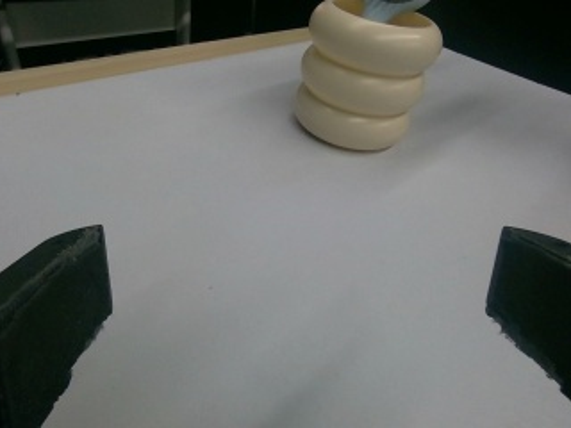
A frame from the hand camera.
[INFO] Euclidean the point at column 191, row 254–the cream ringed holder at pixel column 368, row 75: 0.183 m.
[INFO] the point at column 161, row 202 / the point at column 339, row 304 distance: 0.122 m.
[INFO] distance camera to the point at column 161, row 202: 0.235 m.
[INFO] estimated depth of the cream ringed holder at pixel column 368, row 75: 0.285 m.
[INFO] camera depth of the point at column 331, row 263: 0.225 m.
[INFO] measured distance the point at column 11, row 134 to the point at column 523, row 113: 0.523 m.
